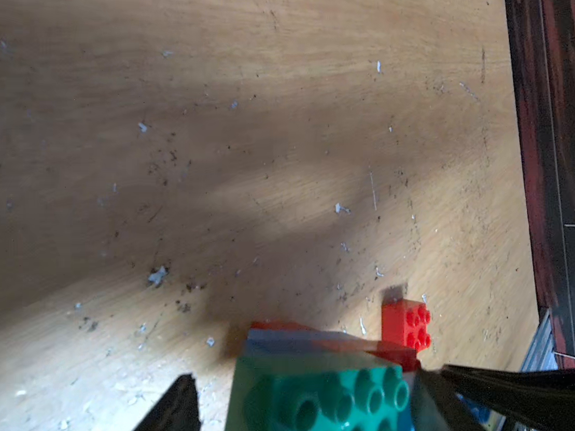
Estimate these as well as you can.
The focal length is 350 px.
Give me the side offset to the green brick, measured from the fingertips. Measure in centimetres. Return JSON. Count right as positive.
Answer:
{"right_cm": 0.2}
